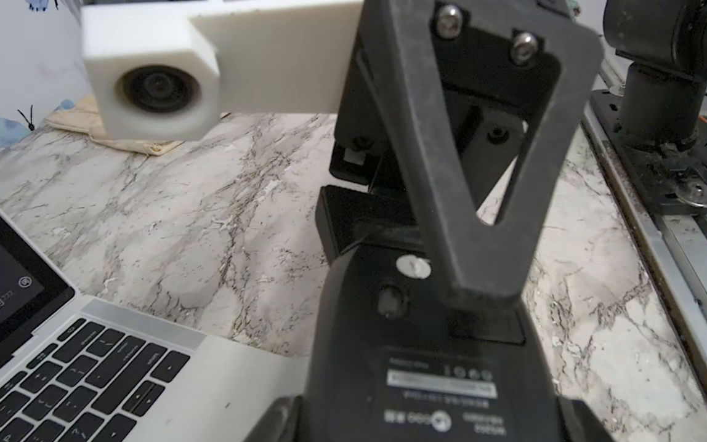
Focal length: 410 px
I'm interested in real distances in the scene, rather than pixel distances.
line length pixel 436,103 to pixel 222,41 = 69 millimeters
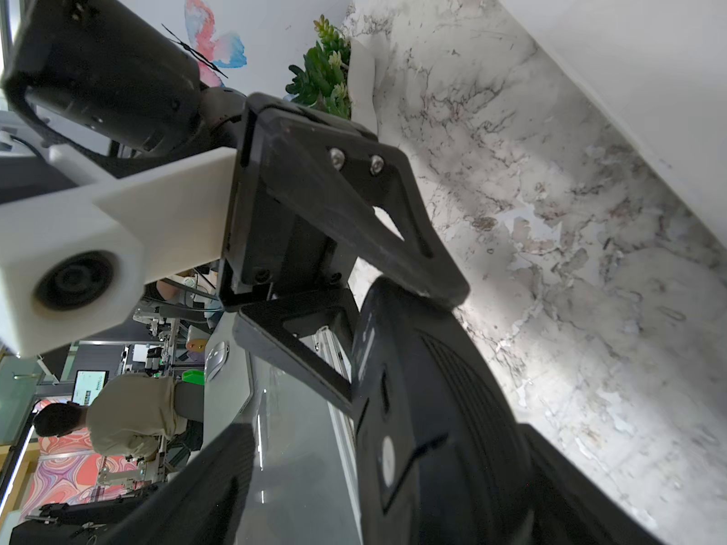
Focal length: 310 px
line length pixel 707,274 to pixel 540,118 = 115 millimeters
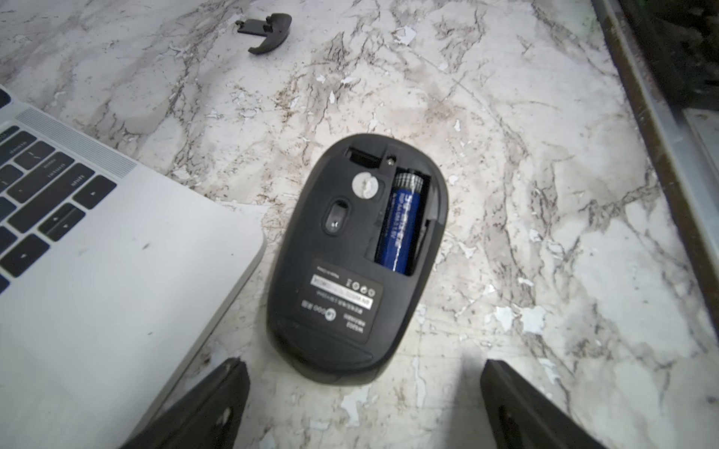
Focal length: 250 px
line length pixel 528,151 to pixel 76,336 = 238 millimeters
